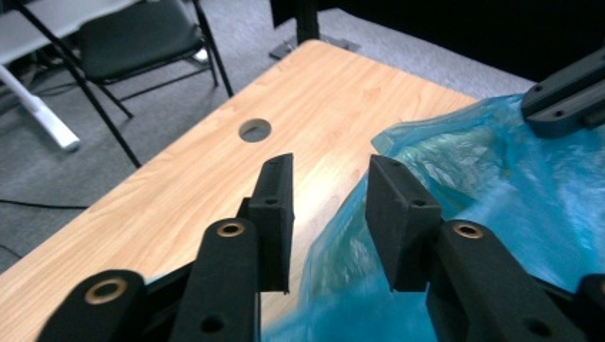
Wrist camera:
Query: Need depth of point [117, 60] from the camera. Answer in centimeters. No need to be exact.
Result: Approximately 93 cm
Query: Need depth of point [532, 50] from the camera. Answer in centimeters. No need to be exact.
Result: Approximately 110 cm
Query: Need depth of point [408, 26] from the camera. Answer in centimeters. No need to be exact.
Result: Approximately 132 cm
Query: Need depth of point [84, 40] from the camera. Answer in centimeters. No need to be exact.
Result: Approximately 100 cm
